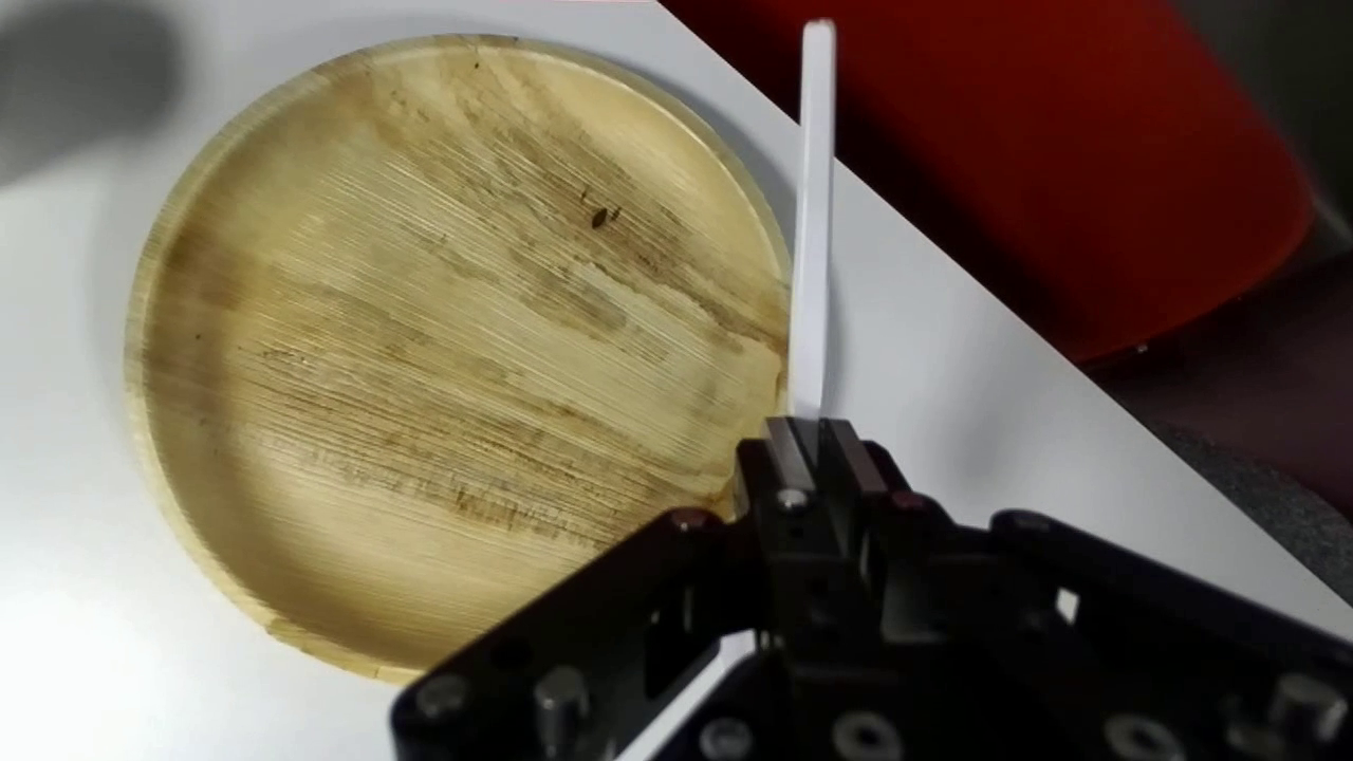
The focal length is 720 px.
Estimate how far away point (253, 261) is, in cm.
29.3
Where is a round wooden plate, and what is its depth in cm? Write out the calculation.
Pixel: (458, 326)
Edges: (153, 482), (745, 172)
Size in pixels = √((745 − 153)² + (482 − 172)²) = 668 px
Physical size ≈ 25.5 cm
Distance from the camera = focal length × physical size / size in pixels = 720 × 25.5 / 668 = 27.5 cm
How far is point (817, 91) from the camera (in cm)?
16.0
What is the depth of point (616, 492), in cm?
29.8
